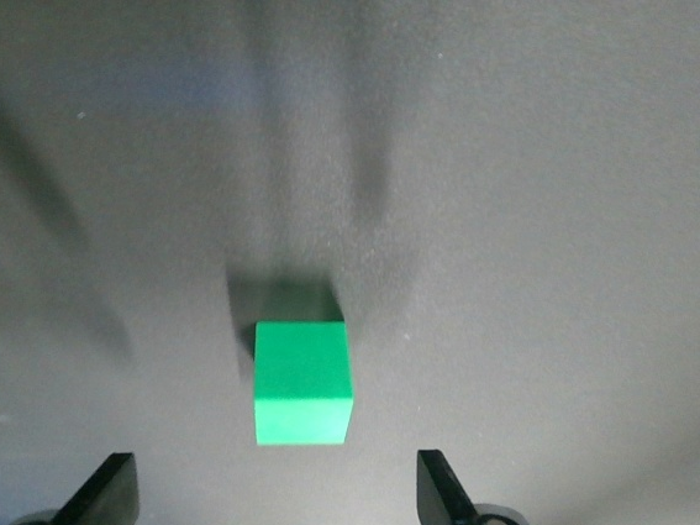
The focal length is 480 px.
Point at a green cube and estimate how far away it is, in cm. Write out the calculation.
Location: (303, 369)
Opposite edges: (303, 321), (303, 444)
Size in pixels = 444 - 321 = 123 px
True size: about 4.6 cm
Depth = focal length * true size / size in pixels = 480 * 4.6 / 123 = 18.0 cm
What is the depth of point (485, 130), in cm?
12.8
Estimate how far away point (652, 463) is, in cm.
31.1
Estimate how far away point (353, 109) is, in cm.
12.3
